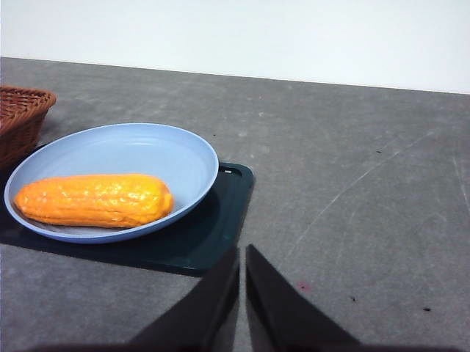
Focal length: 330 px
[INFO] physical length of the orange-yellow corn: 138 millimetres
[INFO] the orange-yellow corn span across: 45 millimetres
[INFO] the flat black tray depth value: 304 millimetres
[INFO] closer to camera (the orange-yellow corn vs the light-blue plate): The orange-yellow corn
